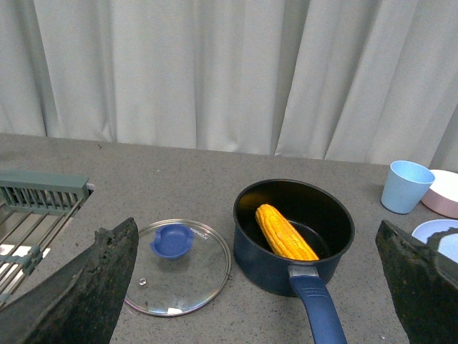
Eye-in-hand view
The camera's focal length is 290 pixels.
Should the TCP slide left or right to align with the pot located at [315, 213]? Right
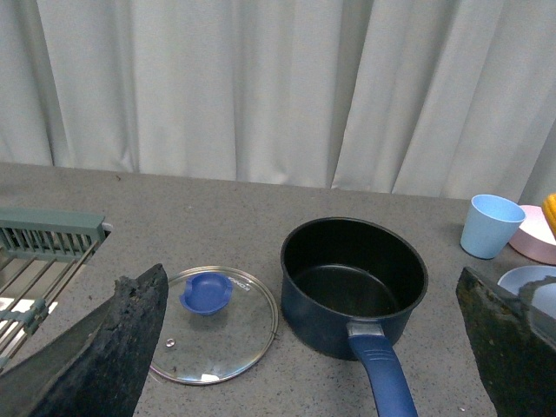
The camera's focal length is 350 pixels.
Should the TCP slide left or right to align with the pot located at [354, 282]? Right
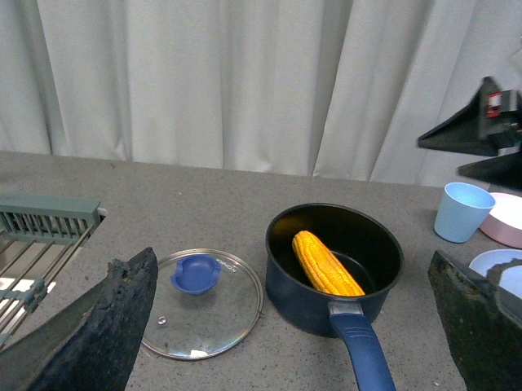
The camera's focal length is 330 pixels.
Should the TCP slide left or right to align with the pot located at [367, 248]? Right
